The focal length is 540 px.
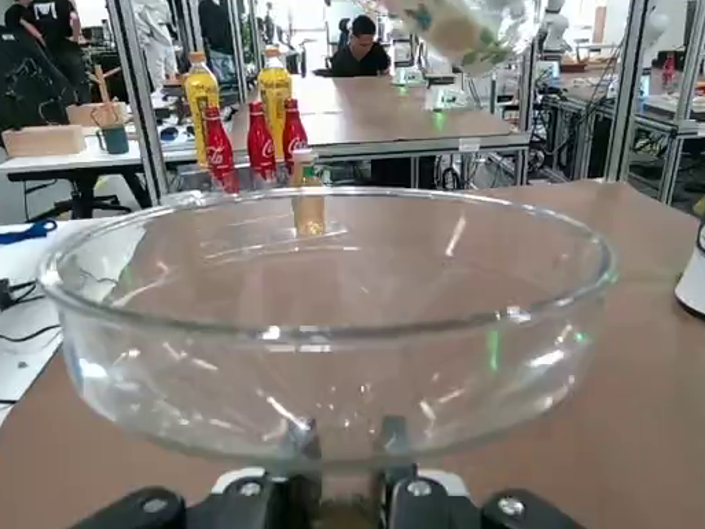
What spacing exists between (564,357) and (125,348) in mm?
82

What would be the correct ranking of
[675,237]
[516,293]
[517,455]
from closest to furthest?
[516,293]
[517,455]
[675,237]

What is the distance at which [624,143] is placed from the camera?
71.52 inches

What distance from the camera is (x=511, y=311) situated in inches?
3.81

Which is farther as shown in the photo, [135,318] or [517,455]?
[517,455]

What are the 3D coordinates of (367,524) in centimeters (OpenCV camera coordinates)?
(0.3, 5.7, 11.7)

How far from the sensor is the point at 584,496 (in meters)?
0.49

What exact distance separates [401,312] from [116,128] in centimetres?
208.6

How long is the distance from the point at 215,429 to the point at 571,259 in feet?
0.35

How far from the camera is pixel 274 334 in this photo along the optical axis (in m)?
0.09

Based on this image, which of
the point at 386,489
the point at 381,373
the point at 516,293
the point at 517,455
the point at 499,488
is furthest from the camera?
the point at 517,455

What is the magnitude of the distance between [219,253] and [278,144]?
983 mm

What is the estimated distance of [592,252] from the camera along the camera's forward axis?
0.455 ft

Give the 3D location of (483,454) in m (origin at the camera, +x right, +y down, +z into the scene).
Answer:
(0.136, 0.198, 0.546)

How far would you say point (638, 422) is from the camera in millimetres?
573

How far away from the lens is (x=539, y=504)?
0.10 metres

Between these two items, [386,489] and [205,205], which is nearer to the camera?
[386,489]

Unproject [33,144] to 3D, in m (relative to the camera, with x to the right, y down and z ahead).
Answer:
(-1.189, -0.447, 2.045)

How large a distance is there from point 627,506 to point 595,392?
0.17 m

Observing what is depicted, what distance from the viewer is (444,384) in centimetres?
9.6

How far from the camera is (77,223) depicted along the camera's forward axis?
1.33 m

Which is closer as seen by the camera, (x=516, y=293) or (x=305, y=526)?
(x=305, y=526)

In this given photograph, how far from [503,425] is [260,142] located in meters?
1.07
